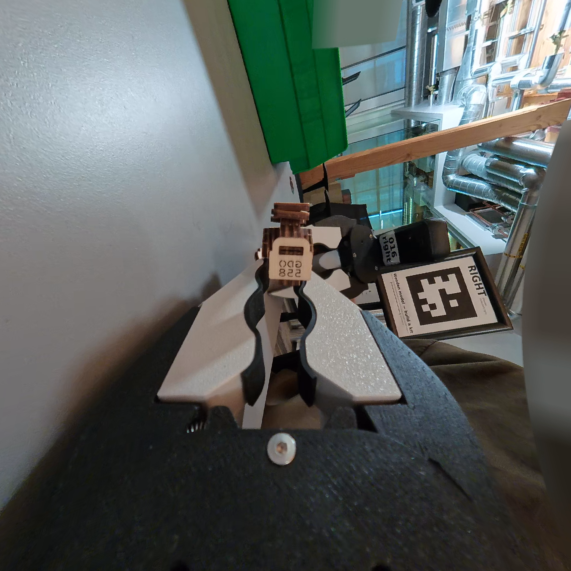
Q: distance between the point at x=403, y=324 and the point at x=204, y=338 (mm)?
730 mm

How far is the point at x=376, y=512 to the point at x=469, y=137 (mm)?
3187 mm

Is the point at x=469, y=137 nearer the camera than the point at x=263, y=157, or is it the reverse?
the point at x=263, y=157

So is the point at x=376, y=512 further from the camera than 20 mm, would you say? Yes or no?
yes

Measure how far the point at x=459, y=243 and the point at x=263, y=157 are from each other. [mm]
3949 mm

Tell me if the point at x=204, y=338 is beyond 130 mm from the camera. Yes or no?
no

